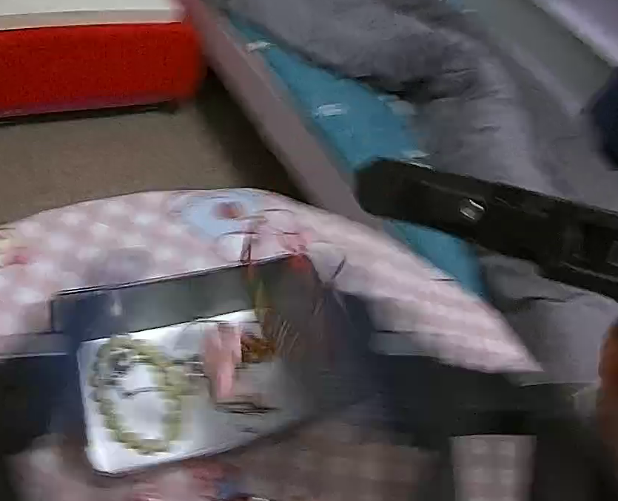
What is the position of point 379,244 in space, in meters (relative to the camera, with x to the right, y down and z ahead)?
(0.062, -0.004, 0.400)

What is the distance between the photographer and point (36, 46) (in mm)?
939

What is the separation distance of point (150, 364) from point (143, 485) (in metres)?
0.076

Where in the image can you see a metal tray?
(143,457)

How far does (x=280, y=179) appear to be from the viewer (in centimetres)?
146.8

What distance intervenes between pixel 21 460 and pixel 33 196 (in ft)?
3.509

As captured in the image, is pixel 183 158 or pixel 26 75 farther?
pixel 183 158

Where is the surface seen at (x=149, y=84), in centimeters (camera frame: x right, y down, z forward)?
(-48.6, -50.6, 127.7)

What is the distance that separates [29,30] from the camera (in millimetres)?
903

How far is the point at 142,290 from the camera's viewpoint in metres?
0.225

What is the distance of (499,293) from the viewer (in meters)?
0.800

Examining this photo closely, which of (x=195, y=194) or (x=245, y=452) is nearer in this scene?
(x=245, y=452)

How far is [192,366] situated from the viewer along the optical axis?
10.62 inches

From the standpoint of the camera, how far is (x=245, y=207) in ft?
1.187

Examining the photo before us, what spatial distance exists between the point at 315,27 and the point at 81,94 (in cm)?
71.3

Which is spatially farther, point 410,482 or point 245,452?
point 410,482

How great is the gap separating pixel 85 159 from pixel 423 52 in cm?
99.0

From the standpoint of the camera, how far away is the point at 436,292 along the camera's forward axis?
0.395m

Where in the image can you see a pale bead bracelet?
(136, 391)
